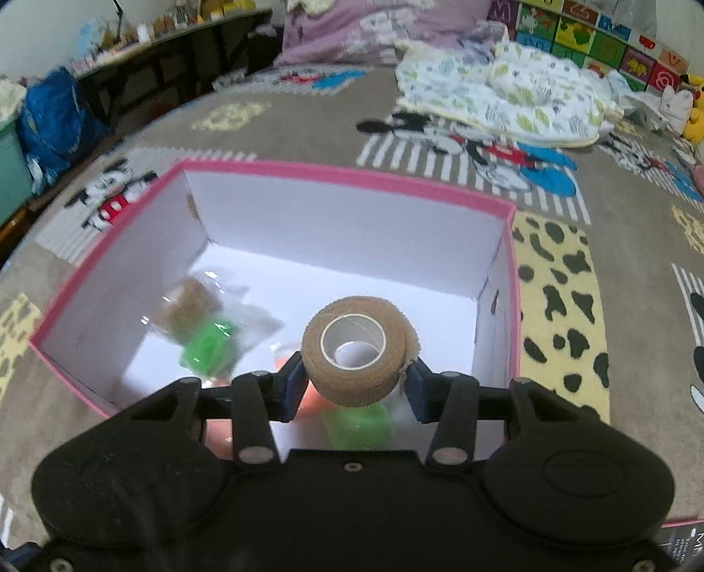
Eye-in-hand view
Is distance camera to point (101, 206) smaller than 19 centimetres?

no

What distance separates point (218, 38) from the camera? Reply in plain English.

Point (218, 38) lies at roughly 135.7 centimetres from the camera.

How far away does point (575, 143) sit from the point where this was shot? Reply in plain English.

Relative to the camera, point (575, 143) sits at a depth of 47.5 centimetres.

